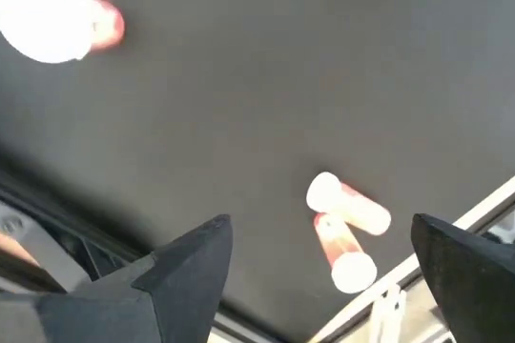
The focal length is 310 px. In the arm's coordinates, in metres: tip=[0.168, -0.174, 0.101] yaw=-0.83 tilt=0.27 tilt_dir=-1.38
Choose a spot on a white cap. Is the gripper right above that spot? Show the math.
White cap: pixel (353, 270)
Going straight down, the gripper lands at: (269, 127)
Error right in the image ≈ 0.039 m
Error up in the image ≈ -0.073 m
Image right, in the arm's axes = (cos(yaw), sin(yaw)) = (cos(-0.83), sin(-0.83)) = (0.675, -0.738)
Image up, in the arm's axes = (-sin(yaw), cos(yaw)) = (0.738, 0.675)
Move = error right × image right + error up × image up = 0.039 × (0.675, -0.738) + (-0.073) × (0.738, 0.675) = (-0.028, -0.078) m
New position = tip + move = (0.168, -0.174) + (-0.028, -0.078) = (0.140, -0.252) m
Length of the move = √((-0.028)² + (-0.078)²) = 0.083 m
Lined up (within 0.02 m)? 0.083 ≥ 0.02, so no
